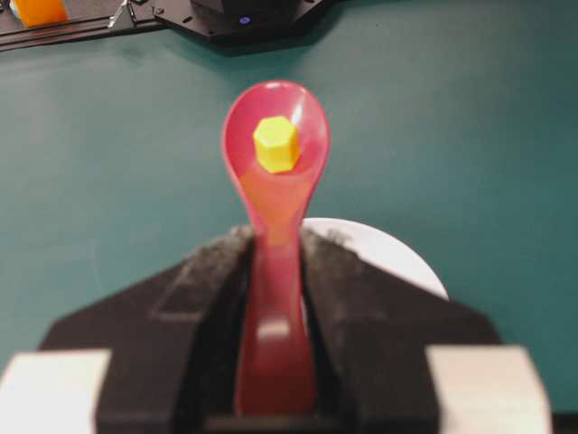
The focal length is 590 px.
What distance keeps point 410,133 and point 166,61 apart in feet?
0.89

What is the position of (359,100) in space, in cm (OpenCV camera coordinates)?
(6.8, -11.4, 53.9)

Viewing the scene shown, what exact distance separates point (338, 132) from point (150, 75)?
0.706 feet

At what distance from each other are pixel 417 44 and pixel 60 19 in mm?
413

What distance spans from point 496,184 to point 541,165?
0.04m

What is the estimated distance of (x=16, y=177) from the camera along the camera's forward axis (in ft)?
1.71

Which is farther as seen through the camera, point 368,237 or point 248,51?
point 248,51

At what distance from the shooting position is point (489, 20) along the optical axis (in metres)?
0.60

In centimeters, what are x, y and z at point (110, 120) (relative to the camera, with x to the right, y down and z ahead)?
(-16.6, -9.9, 55.8)

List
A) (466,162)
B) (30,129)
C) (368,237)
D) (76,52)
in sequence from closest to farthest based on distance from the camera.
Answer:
1. (368,237)
2. (466,162)
3. (30,129)
4. (76,52)

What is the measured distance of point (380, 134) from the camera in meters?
0.51

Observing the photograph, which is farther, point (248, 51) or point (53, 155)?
point (248, 51)

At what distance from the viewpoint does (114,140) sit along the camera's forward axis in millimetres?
539

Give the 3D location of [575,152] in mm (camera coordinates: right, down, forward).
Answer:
(233, -58, 471)

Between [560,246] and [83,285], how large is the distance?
347 millimetres

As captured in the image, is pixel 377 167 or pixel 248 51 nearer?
pixel 377 167

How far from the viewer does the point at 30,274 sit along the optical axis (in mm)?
450

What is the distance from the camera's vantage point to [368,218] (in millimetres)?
450

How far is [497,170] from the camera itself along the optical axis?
0.47 meters

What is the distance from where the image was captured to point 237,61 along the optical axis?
599mm

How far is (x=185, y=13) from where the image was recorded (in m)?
0.64

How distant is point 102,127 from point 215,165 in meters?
0.13

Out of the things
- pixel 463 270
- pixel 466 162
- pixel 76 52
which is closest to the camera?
pixel 463 270
